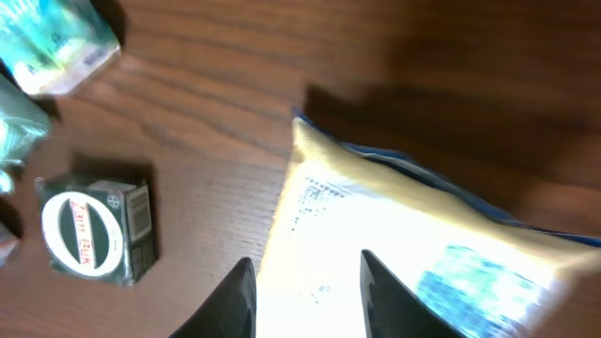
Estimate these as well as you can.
Q1. How long does the small barcode near <138, 203> measure from end to end? Round it.
A1. 3 centimeters end to end.

